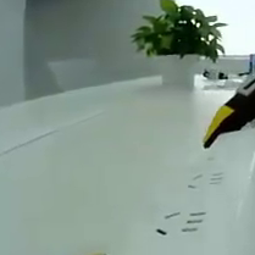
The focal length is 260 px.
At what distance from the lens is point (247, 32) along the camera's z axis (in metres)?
2.197

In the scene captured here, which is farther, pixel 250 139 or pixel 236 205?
pixel 250 139

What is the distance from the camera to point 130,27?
2.674 meters

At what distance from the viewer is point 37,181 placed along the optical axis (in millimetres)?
230

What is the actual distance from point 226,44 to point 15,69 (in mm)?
2511

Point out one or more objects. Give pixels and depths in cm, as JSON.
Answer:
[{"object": "potted plant", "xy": [174, 34], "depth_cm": 93.4}, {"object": "long white power strip", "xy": [243, 221], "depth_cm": 9.2}, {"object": "round white desk", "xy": [48, 187], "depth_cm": 21.5}]

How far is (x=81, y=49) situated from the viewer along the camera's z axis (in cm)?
303.2

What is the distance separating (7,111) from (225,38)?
2.222m

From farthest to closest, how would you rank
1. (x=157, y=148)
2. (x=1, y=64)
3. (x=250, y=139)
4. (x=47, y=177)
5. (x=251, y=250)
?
(x=1, y=64) > (x=157, y=148) > (x=47, y=177) > (x=250, y=139) > (x=251, y=250)

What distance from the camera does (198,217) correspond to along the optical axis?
0.333 feet

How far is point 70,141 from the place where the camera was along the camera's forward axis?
344 millimetres

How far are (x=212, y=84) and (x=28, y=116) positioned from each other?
0.761 meters

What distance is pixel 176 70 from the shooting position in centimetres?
98.2

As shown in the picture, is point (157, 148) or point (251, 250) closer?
point (251, 250)

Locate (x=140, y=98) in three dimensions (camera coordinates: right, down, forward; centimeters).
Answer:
(3.6, -8.0, 72.0)

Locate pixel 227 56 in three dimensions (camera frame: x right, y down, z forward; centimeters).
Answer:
(93.4, -69.9, 230.6)

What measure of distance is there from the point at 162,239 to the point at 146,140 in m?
0.224

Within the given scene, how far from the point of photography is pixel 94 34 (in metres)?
2.903
